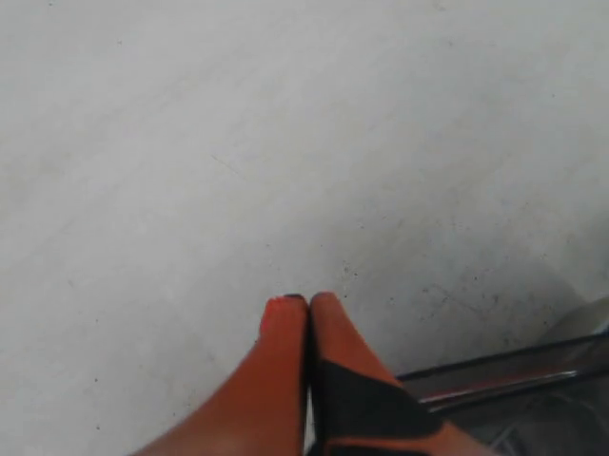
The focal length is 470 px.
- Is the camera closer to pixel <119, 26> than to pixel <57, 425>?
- No.
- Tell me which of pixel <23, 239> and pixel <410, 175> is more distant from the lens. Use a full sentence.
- Comparing pixel <410, 175> and pixel <23, 239>, the more distant object is pixel <410, 175>.
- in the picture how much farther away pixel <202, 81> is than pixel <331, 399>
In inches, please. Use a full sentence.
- With pixel <331, 399> set to zero depth, pixel <202, 81> sits at 5.7 in.
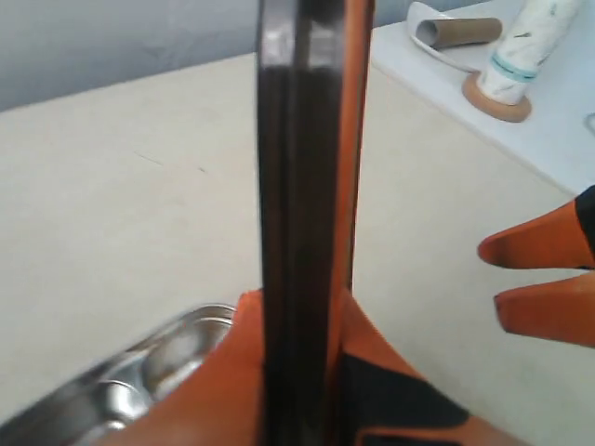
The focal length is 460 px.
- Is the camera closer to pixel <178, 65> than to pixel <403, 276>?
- No.
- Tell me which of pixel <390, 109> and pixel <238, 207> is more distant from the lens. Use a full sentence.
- Comparing pixel <238, 207> and pixel <390, 109>, the more distant object is pixel <390, 109>.
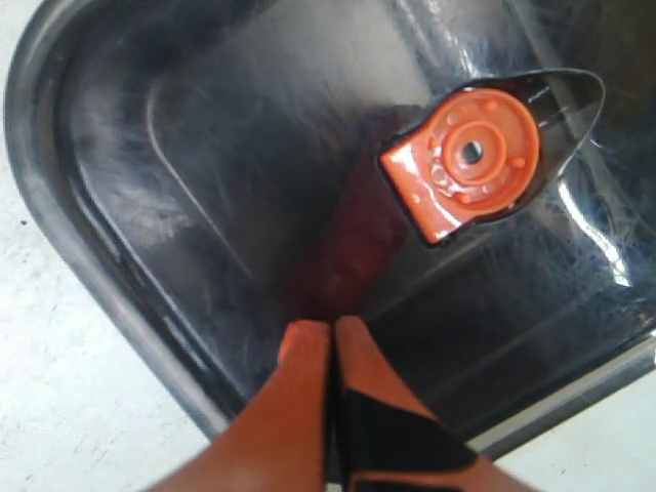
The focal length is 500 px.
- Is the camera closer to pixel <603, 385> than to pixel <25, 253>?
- Yes.
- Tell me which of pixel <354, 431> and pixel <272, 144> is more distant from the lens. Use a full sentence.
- Comparing pixel <272, 144> and pixel <354, 431>, the more distant object is pixel <272, 144>.
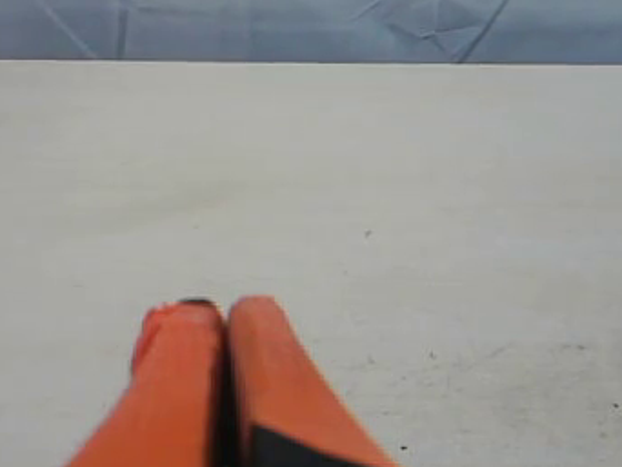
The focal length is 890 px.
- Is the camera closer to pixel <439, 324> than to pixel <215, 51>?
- Yes.
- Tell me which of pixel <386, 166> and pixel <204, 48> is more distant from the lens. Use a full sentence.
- Comparing pixel <204, 48> and pixel <386, 166>, the more distant object is pixel <204, 48>.
